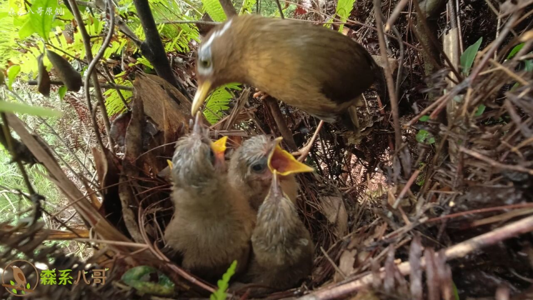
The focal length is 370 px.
the baby bird near (x=207, y=209) maximum length (inches) = 4
the brown adult bird near (x=287, y=64) distance from lens (inches) = 9
